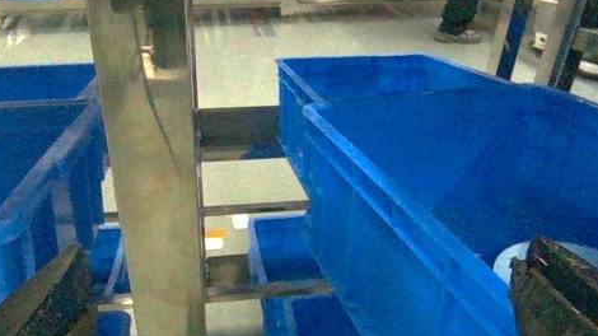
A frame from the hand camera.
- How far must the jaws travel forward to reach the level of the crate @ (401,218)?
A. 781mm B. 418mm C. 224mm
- C.
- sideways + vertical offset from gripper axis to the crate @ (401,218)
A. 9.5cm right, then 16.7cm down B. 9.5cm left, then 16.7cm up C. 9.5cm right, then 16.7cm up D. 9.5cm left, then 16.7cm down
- A.
